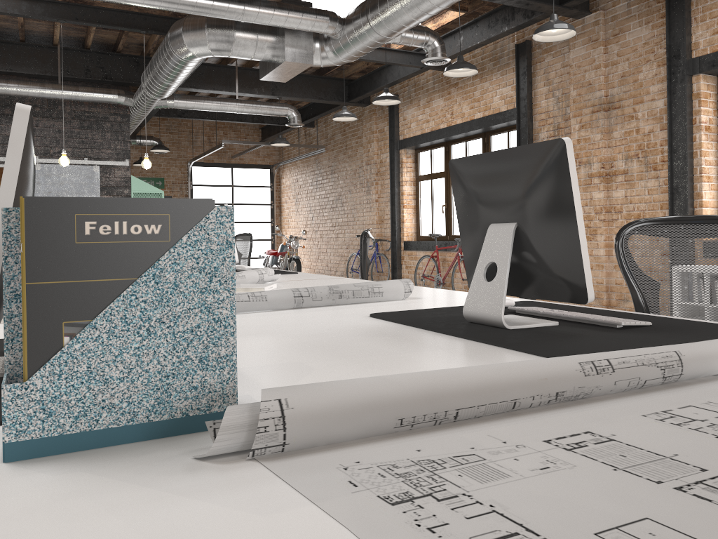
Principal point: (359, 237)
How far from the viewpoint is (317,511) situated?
1.91ft

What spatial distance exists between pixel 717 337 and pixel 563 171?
529 millimetres

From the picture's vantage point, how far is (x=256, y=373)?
3.87 feet

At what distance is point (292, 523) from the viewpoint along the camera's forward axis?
0.56 metres

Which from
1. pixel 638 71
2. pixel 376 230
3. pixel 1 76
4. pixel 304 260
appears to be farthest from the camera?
pixel 304 260

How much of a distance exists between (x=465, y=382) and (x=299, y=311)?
4.33 ft

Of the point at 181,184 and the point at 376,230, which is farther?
the point at 181,184

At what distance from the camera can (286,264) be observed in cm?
1340

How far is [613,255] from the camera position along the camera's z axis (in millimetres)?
7067

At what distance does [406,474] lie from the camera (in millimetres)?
667

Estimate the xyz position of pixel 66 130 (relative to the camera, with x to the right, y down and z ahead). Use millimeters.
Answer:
(-4651, -1705, 9891)

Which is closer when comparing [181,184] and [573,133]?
[573,133]

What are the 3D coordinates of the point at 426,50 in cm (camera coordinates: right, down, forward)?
(77, -215, 711)

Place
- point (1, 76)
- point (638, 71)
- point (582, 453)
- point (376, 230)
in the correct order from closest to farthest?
point (582, 453)
point (638, 71)
point (1, 76)
point (376, 230)

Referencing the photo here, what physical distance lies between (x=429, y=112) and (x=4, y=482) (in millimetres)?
10088

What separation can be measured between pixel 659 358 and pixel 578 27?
23.8ft

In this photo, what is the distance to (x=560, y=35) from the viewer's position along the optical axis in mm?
5423

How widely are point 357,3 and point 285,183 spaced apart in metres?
8.04

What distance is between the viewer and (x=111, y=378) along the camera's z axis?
775 mm

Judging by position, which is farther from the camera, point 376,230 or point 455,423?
point 376,230

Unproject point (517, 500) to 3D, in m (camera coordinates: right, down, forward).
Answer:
(0.15, 0.25, 0.60)

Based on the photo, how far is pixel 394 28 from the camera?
599 centimetres

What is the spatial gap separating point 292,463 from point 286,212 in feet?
51.9
